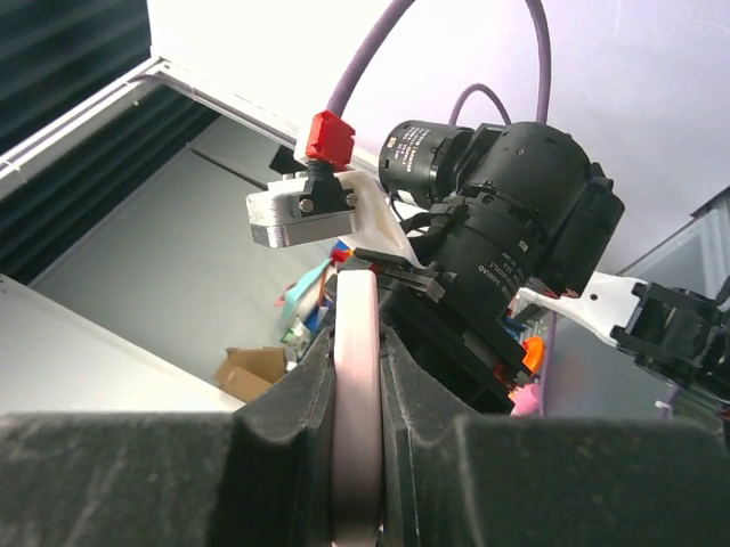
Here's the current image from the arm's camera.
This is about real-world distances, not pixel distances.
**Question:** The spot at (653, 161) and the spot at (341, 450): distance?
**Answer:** 0.702 m.

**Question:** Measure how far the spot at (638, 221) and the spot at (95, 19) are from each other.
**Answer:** 2.670 m.

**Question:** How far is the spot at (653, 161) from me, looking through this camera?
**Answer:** 0.626 m.

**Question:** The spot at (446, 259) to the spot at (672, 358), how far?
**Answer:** 0.305 m.

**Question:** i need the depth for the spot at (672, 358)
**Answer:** 0.397 m.

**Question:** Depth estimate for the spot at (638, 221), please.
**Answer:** 0.701 m.

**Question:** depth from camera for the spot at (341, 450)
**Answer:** 0.093 m.

